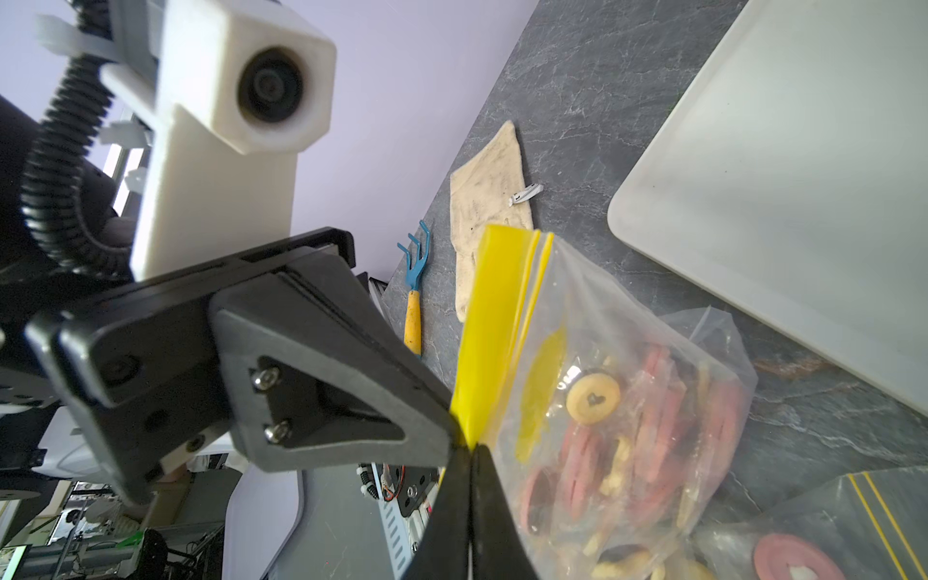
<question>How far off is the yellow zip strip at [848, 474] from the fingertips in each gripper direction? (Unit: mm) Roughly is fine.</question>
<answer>190 to the right, 64 down, 43 forward</answer>
